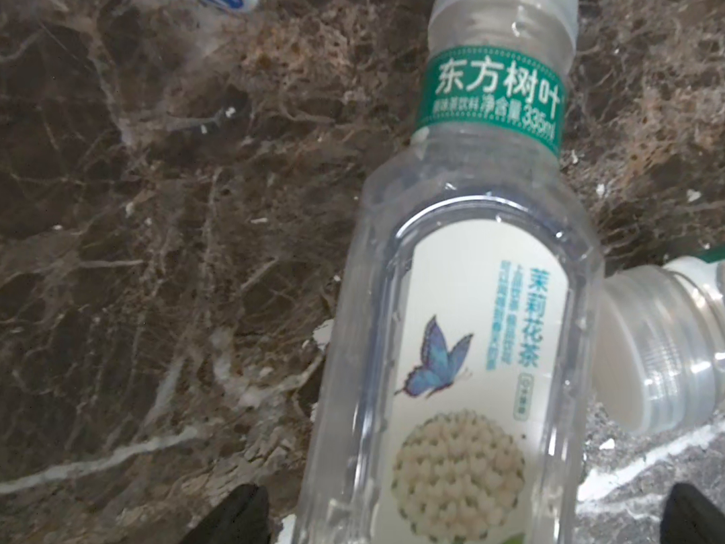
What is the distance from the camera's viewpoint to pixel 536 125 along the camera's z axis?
9.9 centimetres

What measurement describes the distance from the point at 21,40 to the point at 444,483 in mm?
168

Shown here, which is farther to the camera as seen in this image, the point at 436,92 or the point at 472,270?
the point at 436,92

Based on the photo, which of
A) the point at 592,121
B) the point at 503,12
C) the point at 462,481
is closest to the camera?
the point at 462,481

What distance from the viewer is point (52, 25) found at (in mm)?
156

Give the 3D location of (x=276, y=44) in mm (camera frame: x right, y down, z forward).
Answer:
(-25, -67, 149)

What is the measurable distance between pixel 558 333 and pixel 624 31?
11.4 cm

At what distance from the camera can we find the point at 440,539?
81 millimetres

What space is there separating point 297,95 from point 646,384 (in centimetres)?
12.6

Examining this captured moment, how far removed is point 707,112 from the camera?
133 mm

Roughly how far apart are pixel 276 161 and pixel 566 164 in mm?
93

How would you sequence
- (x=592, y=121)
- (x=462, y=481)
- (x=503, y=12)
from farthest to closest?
(x=592, y=121) > (x=503, y=12) > (x=462, y=481)

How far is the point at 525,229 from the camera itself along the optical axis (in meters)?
0.09

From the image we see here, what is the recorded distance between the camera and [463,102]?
0.10 m

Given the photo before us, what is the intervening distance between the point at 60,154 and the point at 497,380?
0.14 metres

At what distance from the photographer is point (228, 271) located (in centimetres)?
15.1

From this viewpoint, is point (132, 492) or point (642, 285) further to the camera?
point (132, 492)

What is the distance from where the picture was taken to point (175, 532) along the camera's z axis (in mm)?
153

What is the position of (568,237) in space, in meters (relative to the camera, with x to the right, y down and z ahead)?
(0.043, -0.007, 0.087)

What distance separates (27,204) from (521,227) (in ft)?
0.48

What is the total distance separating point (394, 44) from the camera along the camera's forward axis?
145mm

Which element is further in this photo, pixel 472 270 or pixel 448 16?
pixel 448 16

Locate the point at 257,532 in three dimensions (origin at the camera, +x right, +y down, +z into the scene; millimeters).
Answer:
(-20, 49, 100)
